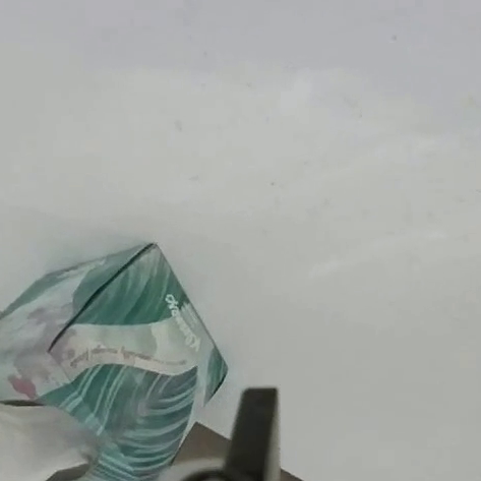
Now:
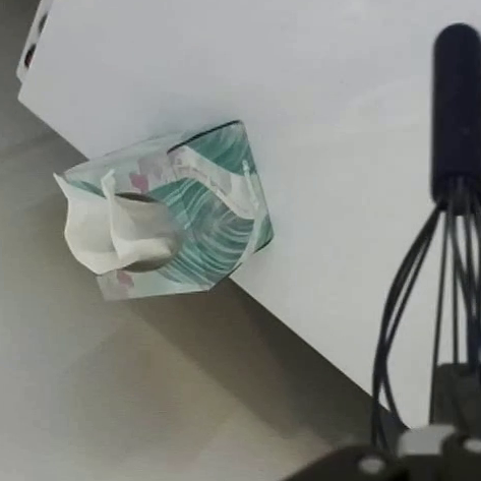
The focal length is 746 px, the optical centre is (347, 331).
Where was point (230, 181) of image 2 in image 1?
[152, 336]
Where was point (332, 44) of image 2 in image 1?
[249, 138]
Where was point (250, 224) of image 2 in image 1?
[192, 375]
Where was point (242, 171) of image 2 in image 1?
[168, 311]
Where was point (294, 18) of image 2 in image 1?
[192, 111]
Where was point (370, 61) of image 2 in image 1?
[305, 154]
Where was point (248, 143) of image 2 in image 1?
[171, 271]
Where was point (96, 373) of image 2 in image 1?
out of view
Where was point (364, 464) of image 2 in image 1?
on the gripper
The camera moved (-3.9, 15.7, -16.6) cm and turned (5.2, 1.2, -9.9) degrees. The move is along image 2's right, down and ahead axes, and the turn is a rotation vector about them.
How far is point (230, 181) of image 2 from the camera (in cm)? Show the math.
Same point in image 1: (152, 336)
Lens distortion: small
Corrected for the turn = (152, 336) rotated by (-5.2, -1.2, 9.9) degrees = (131, 368)
Shift in y = 368 - 181 = 187 px
Pixels from centre = 368 - 331 = 37 px
Depth = (focal length * move down - pixels from centre * move ahead) / shift = (746 * 15.7 - 37 * (-16.6)) / 187 = (11712.2 - (-614.2)) / 187 = 12326.4 / 187 = 65.9 cm
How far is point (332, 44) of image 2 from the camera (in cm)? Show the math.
Same point in image 1: (249, 138)
Lens distortion: small
Corrected for the turn = (249, 138) rotated by (-5.2, -1.2, 9.9) degrees = (264, 193)
Shift in y = 193 - 44 = 149 px
Pixels from centre = 193 - 331 = -138 px
Depth = (focal length * move down - pixels from centre * move ahead) / shift = (746 * 15.7 - (-138) * (-16.6)) / 149 = (11712.2 - 2290.8) / 149 = 9421.4 / 149 = 63.2 cm
